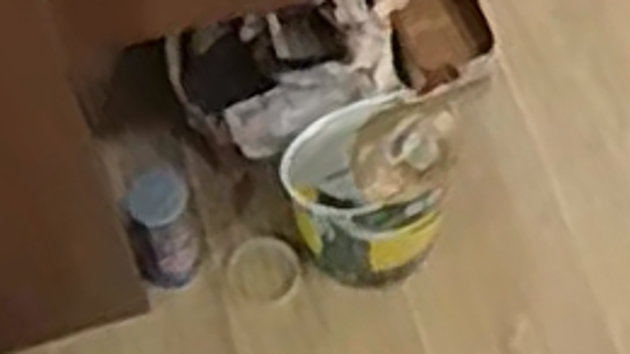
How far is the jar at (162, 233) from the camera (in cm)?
153.7
